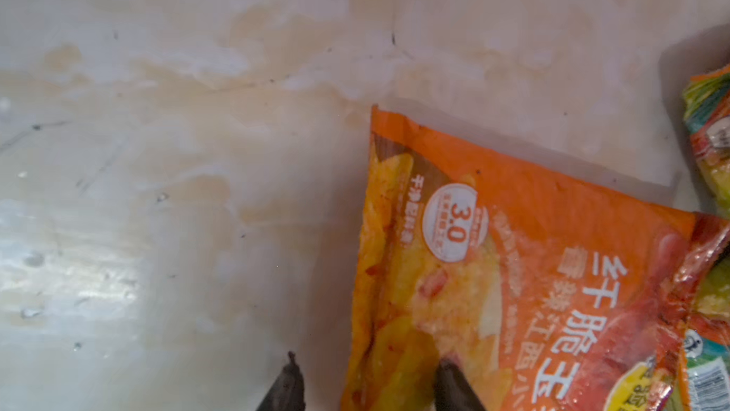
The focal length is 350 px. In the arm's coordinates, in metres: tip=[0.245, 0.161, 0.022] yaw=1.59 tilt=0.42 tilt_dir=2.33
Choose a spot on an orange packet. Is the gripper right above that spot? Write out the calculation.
Orange packet: pixel (524, 274)
Spot straight below the gripper: (363, 380)
Offset right in the picture: about 0.046 m
Offset up in the picture: about 0.023 m
Picture right, in the arm's axes = (cos(yaw), sin(yaw)) = (cos(1.59), sin(1.59)) = (-0.019, 1.000)
Picture up, in the arm's axes = (-sin(yaw), cos(yaw)) = (-1.000, -0.019)
Move = offset right * picture right + offset up * picture up = 0.046 * (-0.019, 1.000) + 0.023 * (-1.000, -0.019) = (-0.024, 0.046) m
Target = tip + move = (0.245, 0.161) + (-0.024, 0.046) = (0.221, 0.207) m
Length of the move = sqrt((-0.024)^2 + 0.046^2) = 0.052 m
Lined up (within 0.02 m)? 0.052 >= 0.02, so no
